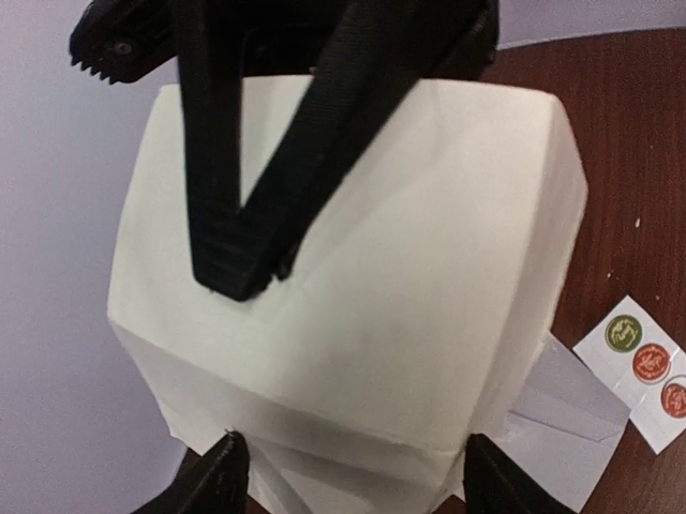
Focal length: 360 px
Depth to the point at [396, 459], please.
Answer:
2.6 inches
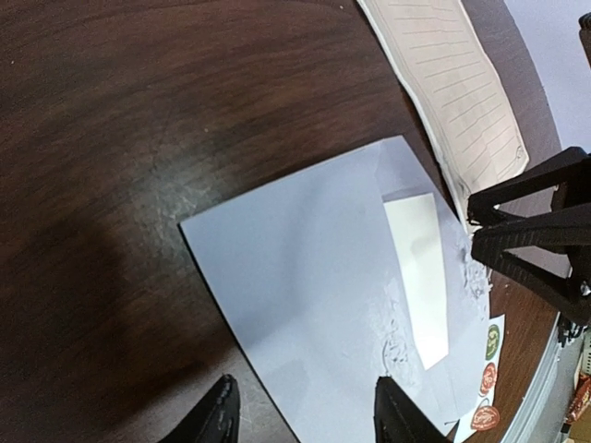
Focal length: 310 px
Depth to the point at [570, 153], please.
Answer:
4.9 inches
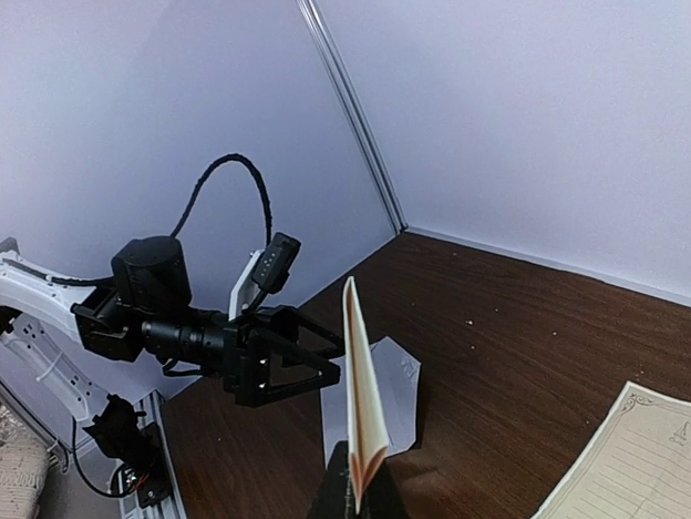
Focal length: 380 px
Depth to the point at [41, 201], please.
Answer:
21.2 inches
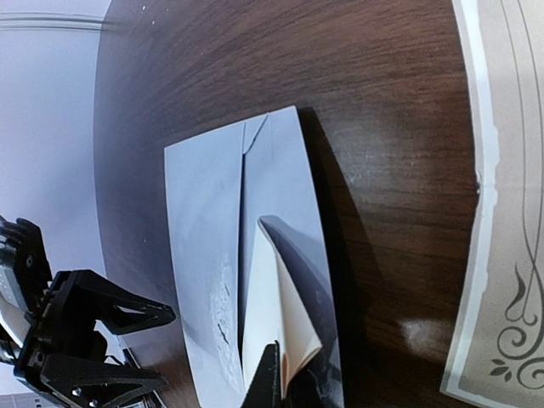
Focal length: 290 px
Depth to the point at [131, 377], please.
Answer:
5.5 inches
